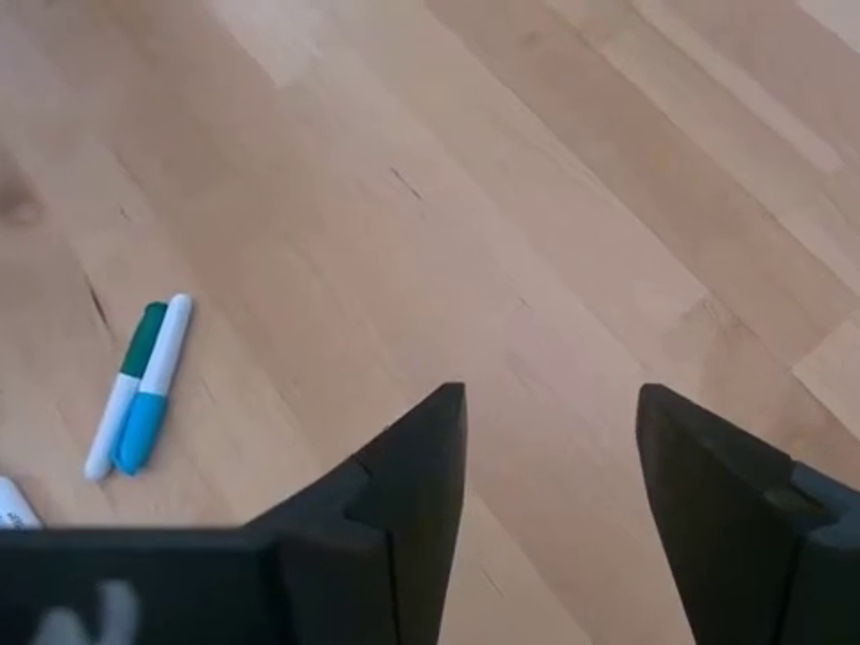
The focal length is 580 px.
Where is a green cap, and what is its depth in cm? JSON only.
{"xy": [142, 341], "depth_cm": 28.3}
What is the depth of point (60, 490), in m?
0.277
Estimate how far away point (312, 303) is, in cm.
29.0
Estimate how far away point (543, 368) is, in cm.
27.0
